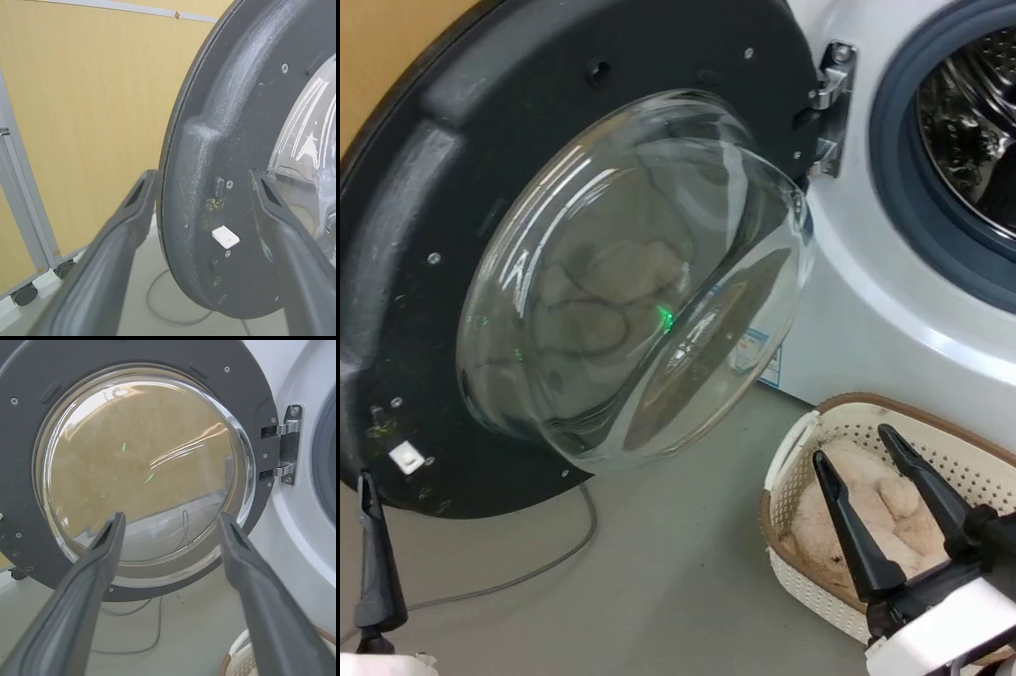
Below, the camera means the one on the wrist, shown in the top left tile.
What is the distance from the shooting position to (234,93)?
163 millimetres

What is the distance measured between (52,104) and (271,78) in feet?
1.84

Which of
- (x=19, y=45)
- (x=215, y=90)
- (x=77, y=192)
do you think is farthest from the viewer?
(x=77, y=192)

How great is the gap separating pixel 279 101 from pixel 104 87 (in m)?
0.57

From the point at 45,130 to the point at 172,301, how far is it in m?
0.57

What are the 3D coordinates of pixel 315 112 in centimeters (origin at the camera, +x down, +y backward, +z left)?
(-5.0, -18.3, -13.0)

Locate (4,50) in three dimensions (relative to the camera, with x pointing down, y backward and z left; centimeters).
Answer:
(-23.8, -50.1, 33.1)

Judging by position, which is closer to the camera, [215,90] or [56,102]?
[215,90]

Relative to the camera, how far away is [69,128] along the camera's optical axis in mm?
639

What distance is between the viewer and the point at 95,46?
59.9 centimetres

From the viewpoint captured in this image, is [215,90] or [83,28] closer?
[215,90]

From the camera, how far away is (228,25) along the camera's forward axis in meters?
0.16

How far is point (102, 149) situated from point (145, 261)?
16.16 inches

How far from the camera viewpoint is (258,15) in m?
0.16

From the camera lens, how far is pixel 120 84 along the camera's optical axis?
0.67 metres

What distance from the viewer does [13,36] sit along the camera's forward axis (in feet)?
1.64

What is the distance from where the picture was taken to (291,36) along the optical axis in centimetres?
16.5

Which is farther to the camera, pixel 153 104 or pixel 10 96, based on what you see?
pixel 153 104

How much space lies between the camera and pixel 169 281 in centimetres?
72.8

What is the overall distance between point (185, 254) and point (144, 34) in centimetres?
65.7

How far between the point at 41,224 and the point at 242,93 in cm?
68.1

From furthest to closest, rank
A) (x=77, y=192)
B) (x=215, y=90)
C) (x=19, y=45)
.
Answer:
(x=77, y=192) > (x=19, y=45) > (x=215, y=90)

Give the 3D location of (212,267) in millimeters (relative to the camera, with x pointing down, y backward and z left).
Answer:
(88, -198, -39)
